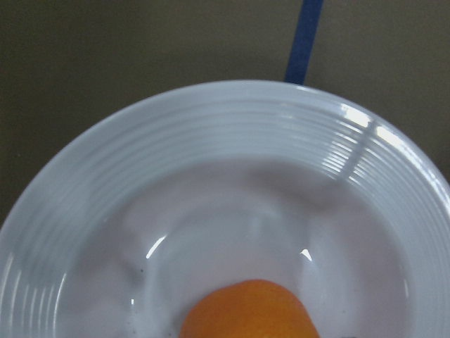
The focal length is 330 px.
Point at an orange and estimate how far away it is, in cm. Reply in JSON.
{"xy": [246, 309], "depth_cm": 13.7}
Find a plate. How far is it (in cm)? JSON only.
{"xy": [211, 141], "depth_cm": 13.1}
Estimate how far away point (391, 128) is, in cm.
13.2
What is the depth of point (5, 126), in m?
0.152
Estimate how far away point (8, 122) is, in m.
0.152
